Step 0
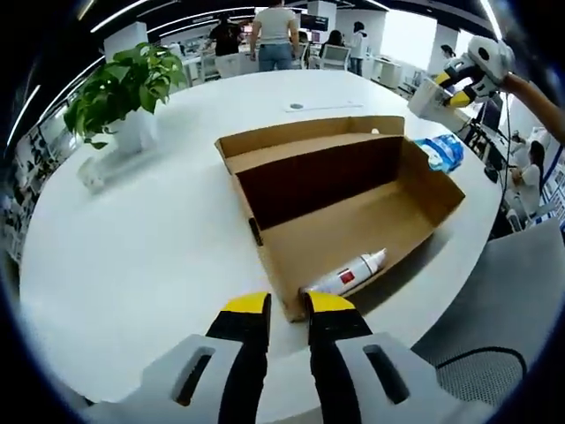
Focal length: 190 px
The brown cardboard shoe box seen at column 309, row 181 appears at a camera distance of 24.4 cm.
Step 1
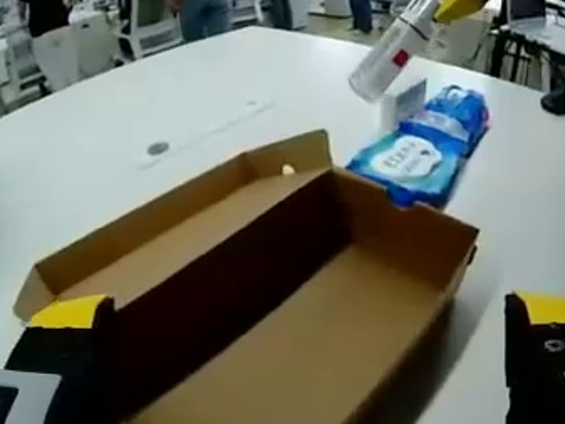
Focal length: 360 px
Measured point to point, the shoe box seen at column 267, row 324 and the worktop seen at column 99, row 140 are 49.6 cm apart.
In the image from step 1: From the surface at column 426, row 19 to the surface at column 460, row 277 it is 22.0 cm.
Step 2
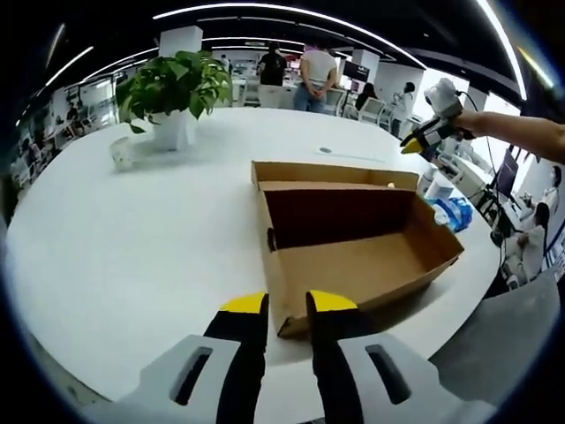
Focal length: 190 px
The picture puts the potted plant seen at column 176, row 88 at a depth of 31.5 cm.
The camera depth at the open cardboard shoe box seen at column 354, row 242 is 30.0 cm.
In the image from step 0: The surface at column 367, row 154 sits 25.7 cm from the camera.
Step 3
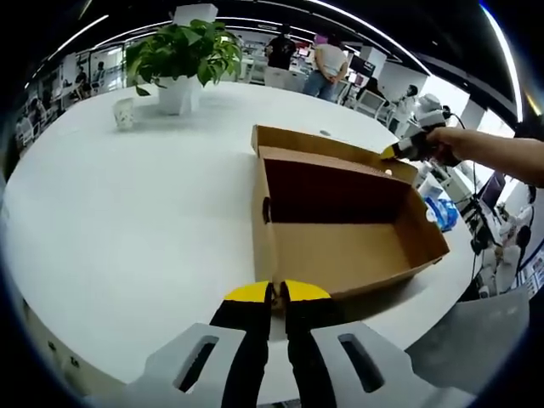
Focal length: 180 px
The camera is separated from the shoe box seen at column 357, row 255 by 23.7 cm.
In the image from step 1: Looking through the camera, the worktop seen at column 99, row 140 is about 60.1 cm away.
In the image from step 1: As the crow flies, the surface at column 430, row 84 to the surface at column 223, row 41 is 70.7 cm.
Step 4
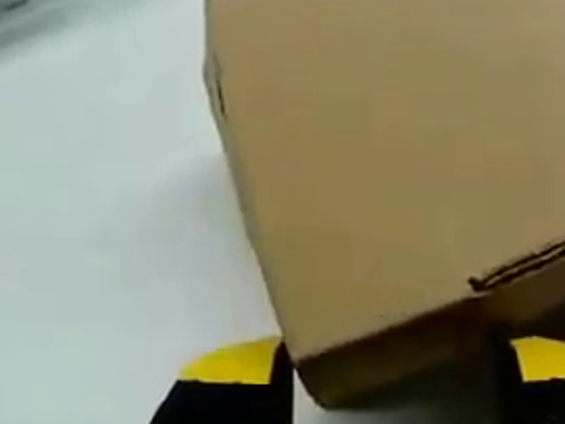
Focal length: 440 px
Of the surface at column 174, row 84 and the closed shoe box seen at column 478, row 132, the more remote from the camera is the surface at column 174, row 84.
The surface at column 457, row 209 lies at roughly 9.9 cm from the camera.
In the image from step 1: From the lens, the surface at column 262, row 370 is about 27.4 cm away.
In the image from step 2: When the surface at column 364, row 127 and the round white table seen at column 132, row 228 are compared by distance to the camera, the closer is the round white table seen at column 132, row 228.
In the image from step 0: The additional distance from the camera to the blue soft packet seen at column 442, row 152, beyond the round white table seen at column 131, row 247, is 13.1 cm.
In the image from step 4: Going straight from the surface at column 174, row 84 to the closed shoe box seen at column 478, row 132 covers 22.7 cm.
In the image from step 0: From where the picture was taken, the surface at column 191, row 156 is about 35.0 cm away.
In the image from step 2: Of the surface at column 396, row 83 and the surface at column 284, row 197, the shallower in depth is the surface at column 284, row 197.
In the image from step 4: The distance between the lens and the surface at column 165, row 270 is 20.6 cm.
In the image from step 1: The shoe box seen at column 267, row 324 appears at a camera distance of 30.9 cm.
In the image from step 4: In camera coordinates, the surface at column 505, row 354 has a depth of 9.4 cm.
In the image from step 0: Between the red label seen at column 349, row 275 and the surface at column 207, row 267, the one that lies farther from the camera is the surface at column 207, row 267.
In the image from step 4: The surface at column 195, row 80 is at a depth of 28.7 cm.
